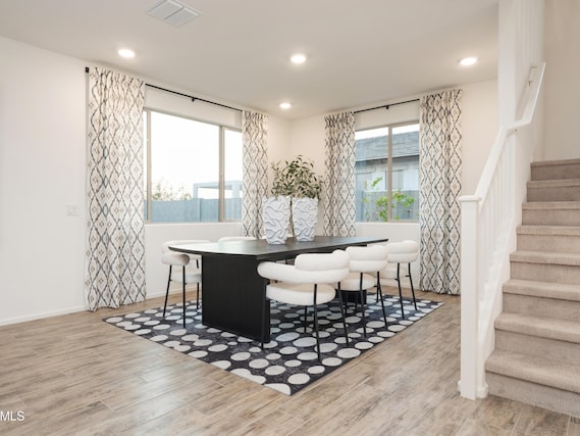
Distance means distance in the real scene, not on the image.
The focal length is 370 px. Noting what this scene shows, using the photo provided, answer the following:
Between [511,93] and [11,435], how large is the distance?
3.73 m

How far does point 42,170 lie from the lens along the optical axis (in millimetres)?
3671

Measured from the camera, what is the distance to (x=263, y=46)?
12.2ft

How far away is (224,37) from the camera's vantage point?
3.53 m

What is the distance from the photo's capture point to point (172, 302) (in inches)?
171

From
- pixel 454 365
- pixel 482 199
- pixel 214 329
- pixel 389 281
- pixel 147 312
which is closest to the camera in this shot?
pixel 482 199

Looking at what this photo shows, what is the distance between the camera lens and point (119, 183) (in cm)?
418

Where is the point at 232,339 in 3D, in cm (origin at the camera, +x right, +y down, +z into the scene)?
(-47, 99, 300)

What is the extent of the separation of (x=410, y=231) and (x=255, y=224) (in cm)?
231

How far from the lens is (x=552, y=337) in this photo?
6.77ft

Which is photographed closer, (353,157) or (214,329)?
(214,329)

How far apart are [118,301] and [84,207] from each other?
1108 millimetres

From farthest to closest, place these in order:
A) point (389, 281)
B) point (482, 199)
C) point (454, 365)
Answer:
point (389, 281) > point (454, 365) > point (482, 199)

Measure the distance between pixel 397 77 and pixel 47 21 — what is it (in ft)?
12.2

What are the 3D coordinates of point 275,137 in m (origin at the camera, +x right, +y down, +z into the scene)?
(-0.25, -1.40, 6.42)

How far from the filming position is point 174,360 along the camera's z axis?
2569 mm

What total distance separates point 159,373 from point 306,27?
3.06 m

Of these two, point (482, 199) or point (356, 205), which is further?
point (356, 205)

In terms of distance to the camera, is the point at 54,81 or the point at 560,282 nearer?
the point at 560,282

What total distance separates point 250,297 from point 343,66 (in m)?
2.86

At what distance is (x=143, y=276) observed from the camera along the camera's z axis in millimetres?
4393

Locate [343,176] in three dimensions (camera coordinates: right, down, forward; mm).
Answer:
(835, -663, 5892)

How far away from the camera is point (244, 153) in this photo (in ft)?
18.9
